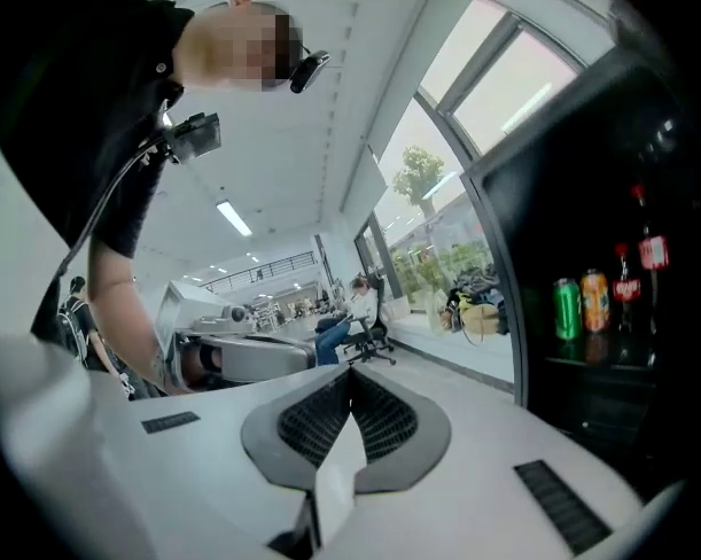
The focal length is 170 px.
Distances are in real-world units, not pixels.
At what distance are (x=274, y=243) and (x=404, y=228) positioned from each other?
2968 mm

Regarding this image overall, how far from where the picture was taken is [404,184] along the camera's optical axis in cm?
155.5

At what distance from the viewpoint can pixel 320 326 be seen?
2455mm

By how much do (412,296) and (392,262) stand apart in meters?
0.54

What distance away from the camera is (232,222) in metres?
2.32

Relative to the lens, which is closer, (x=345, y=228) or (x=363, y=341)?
(x=363, y=341)

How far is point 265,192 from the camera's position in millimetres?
2455

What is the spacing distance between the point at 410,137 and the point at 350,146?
88.2 centimetres

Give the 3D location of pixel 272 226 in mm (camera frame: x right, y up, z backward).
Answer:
(-1731, 1184, -3554)

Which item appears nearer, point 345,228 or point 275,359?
point 275,359

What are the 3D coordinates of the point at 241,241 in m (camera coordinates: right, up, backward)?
(-2.463, 0.867, -3.483)

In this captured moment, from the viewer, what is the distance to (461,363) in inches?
44.60

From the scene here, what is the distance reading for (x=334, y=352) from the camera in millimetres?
1801

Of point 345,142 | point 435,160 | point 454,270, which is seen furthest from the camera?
point 345,142

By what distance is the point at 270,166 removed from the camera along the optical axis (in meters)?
2.00

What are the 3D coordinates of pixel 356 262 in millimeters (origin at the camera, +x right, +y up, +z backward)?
(111, 343, -3312)

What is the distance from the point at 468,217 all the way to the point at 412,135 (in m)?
0.85

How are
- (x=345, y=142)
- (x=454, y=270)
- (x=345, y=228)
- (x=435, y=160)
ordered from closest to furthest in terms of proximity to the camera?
(x=435, y=160) < (x=454, y=270) < (x=345, y=142) < (x=345, y=228)

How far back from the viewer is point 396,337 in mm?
2189

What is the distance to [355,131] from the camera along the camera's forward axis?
5.208ft

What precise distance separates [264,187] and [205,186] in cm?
86.7

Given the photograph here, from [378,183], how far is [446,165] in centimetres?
91.6

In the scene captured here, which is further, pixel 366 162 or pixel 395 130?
pixel 366 162
